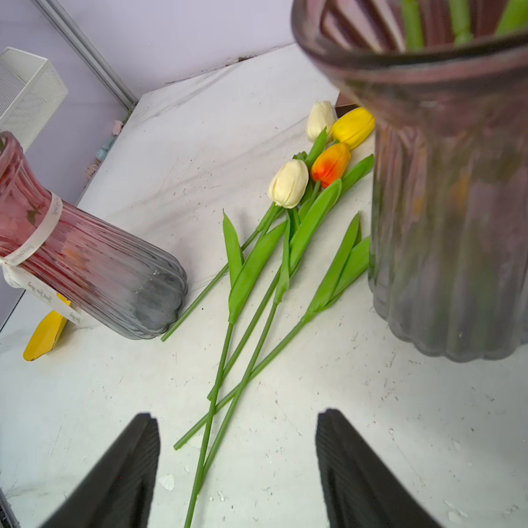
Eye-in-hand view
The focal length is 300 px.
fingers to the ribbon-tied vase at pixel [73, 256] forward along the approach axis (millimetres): 171
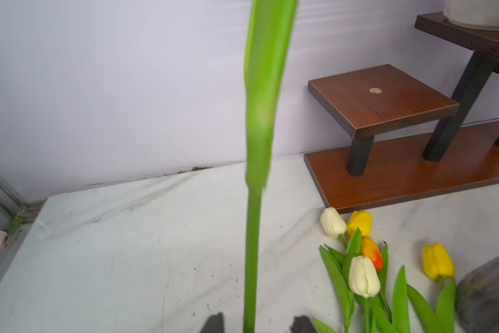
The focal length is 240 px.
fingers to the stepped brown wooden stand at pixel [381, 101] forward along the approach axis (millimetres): 295
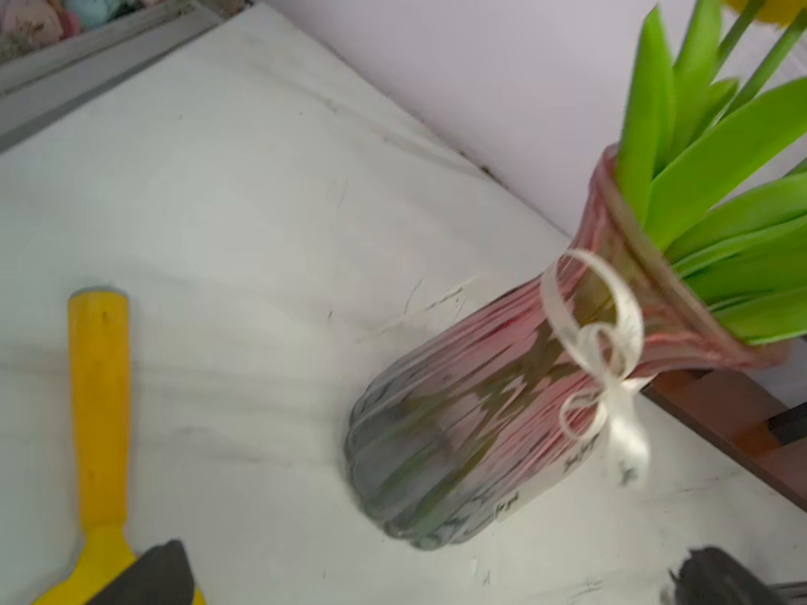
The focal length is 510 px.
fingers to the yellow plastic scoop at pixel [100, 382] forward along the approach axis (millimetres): 124
